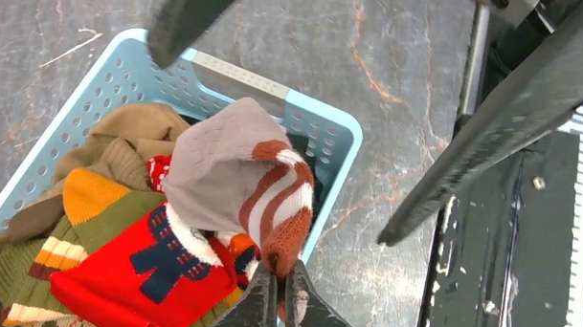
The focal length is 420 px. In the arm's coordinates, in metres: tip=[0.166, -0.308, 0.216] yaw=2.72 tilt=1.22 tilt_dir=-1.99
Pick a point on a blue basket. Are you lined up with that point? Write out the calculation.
Blue basket: pixel (325, 119)
Spot straight below the gripper: (282, 267)
Offset right in the image: about 0.030 m
Offset up in the image: about 0.135 m
Image right, in the arm's axes = (cos(yaw), sin(yaw)) = (cos(2.72), sin(2.72)) = (-0.912, 0.409)
Image up, in the arm's axes = (-sin(yaw), cos(yaw)) = (-0.409, -0.912)
Move = offset right * image right + offset up * image up = 0.030 * (-0.912, 0.409) + 0.135 * (-0.409, -0.912) = (-0.083, -0.111) m
New position = tip + move = (0.166, -0.308) + (-0.083, -0.111) = (0.083, -0.419) m
Distance to move = sqrt((-0.083)^2 + (-0.111)^2) = 0.139 m
Lined up (within 0.02 m)? 0.139 >= 0.02, so no
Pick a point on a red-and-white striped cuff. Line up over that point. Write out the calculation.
Red-and-white striped cuff: pixel (284, 207)
Spot straight below the gripper: (282, 267)
Offset right in the image: about 0.002 m
Offset up in the image: about 0.016 m
Image right, in the arm's axes = (cos(yaw), sin(yaw)) = (cos(2.72), sin(2.72)) = (-0.912, 0.409)
Image up, in the arm's axes = (-sin(yaw), cos(yaw)) = (-0.409, -0.912)
Move = offset right * image right + offset up * image up = 0.002 * (-0.912, 0.409) + 0.016 * (-0.409, -0.912) = (-0.008, -0.014) m
New position = tip + move = (0.166, -0.308) + (-0.008, -0.014) = (0.158, -0.322) m
Distance to move = sqrt((-0.008)^2 + (-0.014)^2) = 0.016 m
Lined up to begin with (within 0.02 m)? 0.016 < 0.02, so yes
